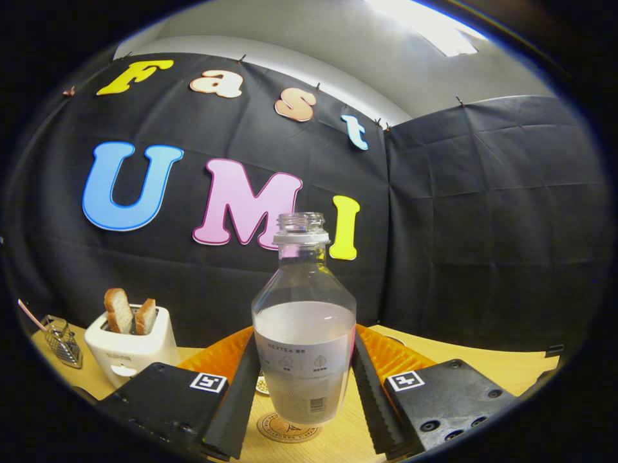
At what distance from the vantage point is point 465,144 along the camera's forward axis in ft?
2.65

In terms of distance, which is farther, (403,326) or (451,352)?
(403,326)

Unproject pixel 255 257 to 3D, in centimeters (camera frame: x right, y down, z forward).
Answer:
(-15.7, 8.7, 60.4)

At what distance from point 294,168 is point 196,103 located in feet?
1.56

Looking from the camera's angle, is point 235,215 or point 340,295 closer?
point 340,295

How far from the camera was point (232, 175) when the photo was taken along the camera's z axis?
23.20 inches

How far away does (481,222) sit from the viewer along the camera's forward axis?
732mm

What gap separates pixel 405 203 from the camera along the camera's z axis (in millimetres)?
1065

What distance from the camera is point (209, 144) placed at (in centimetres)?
55.2

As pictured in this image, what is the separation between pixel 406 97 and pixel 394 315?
2.12 m

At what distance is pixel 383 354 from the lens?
0.304 ft

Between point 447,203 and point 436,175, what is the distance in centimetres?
19.0

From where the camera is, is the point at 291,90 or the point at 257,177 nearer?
the point at 257,177

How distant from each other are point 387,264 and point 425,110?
6.123 ft

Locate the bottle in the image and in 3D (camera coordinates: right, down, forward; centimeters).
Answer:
(304, 335), at (-0.2, 5.9, 9.2)

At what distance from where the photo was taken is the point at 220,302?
0.52 m

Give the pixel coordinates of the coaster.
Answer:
[286, 429]

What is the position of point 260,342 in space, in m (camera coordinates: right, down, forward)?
(-0.028, 0.071, 0.101)

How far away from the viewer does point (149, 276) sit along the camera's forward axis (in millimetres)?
414
